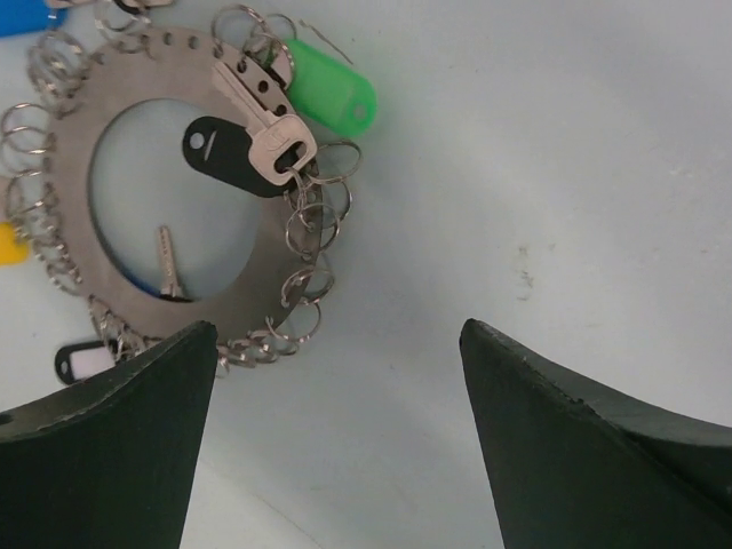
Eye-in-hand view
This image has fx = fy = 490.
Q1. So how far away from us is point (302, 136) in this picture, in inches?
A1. Approximately 7.1 in.

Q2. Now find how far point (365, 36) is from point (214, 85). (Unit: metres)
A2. Approximately 0.062 m.

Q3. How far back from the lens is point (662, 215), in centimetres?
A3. Approximately 17.4 cm.

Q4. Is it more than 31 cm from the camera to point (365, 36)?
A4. Nope.

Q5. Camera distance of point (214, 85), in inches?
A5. Approximately 7.5 in.

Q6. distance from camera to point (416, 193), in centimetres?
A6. Approximately 19.1 cm.

